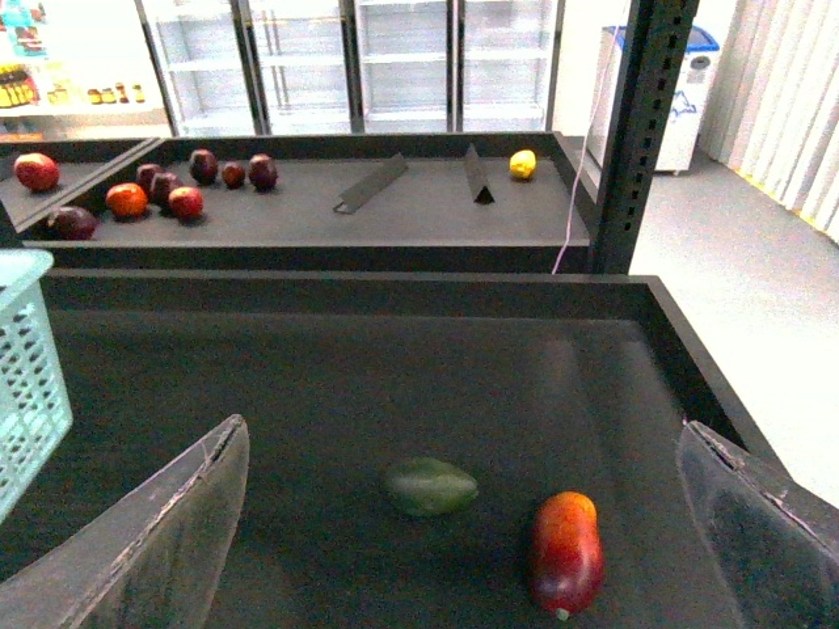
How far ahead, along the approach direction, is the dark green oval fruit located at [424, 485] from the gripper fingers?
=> 11.6 inches
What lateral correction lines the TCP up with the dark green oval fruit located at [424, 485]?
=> left by 0.2 inches
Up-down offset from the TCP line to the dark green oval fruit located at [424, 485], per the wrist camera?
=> down by 13.3 inches
